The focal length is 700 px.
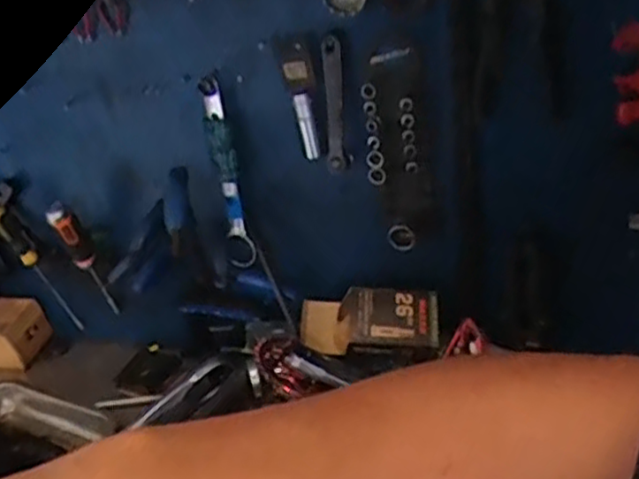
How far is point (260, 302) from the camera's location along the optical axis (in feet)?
3.167

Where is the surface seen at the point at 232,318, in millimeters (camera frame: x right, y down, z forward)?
(-124, 112, 1006)

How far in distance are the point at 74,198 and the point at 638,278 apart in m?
0.778

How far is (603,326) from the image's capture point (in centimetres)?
83.4

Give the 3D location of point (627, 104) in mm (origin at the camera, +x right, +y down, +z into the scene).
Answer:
(320, -140, 721)

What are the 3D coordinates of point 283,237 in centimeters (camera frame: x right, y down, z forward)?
(-4.8, -0.3, 93.0)

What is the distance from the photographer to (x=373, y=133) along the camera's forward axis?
0.820 metres

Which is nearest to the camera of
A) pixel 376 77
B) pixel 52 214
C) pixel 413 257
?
pixel 376 77

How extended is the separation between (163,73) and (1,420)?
54.5cm

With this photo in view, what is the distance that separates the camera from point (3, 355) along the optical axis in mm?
1123

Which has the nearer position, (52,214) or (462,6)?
(462,6)

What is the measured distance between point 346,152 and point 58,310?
1.908 ft

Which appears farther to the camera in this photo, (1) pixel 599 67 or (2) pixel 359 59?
(2) pixel 359 59

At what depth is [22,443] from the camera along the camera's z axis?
982mm

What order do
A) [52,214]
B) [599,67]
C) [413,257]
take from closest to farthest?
[599,67]
[413,257]
[52,214]

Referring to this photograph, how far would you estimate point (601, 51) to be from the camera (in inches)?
27.89

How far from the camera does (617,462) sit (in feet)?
0.912

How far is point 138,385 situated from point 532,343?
550mm

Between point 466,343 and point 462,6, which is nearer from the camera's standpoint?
point 462,6

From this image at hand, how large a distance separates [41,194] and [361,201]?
509mm

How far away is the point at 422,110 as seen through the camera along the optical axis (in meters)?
0.800

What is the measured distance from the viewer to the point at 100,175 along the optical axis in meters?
1.022

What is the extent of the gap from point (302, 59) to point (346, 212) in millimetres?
192
